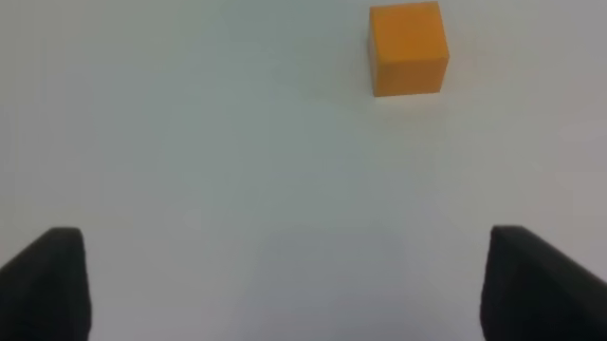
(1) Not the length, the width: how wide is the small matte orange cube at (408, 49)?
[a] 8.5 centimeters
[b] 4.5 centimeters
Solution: [b] 4.5 centimeters
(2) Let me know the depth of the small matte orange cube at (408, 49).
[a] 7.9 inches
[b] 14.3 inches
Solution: [b] 14.3 inches
